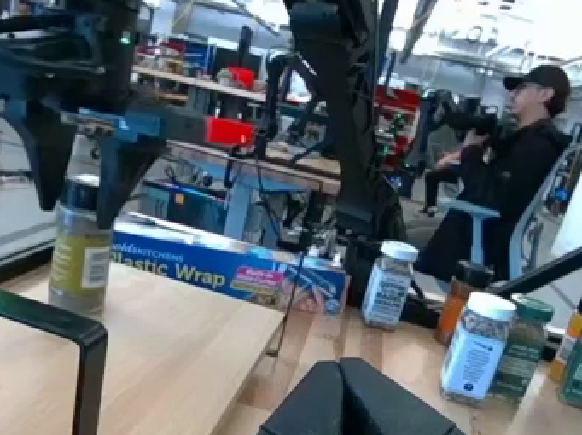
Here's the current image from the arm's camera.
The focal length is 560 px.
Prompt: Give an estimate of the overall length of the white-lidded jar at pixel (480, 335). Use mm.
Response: 111 mm

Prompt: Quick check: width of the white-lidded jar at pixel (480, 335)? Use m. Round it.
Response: 0.05 m

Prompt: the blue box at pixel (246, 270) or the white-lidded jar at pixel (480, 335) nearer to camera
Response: the white-lidded jar

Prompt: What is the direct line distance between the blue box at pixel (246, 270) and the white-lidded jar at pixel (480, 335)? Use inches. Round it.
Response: 11 in

